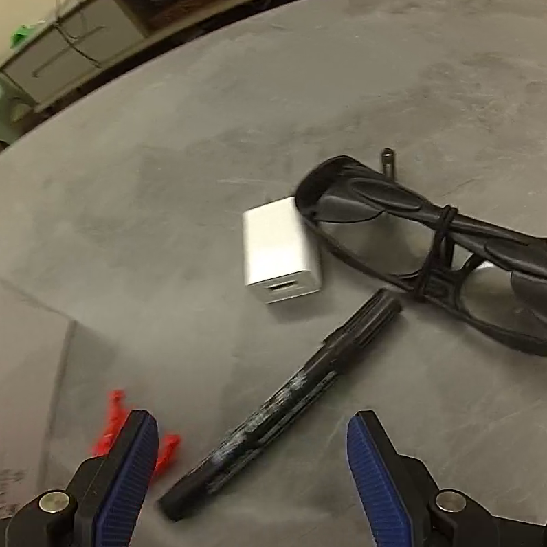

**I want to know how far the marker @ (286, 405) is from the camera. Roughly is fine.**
16 centimetres.

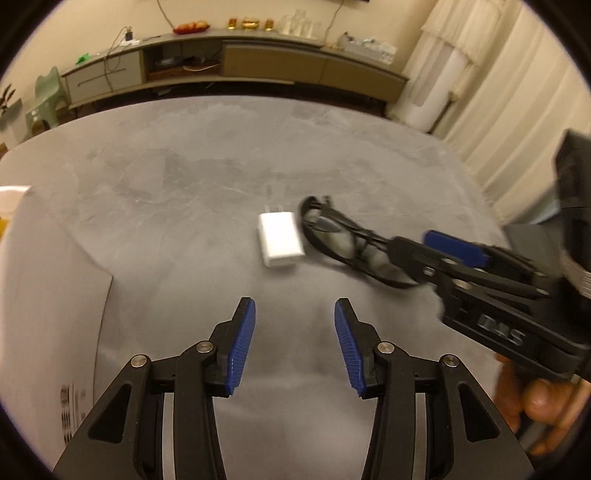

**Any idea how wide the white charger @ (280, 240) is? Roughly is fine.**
3 centimetres.

